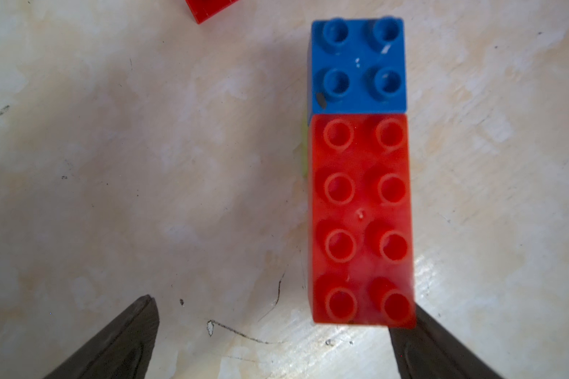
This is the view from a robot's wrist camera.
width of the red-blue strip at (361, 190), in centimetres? Around 3.1 centimetres.
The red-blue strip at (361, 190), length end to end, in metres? Around 0.092 metres.
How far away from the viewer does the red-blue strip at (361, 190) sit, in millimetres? Around 78 millimetres.
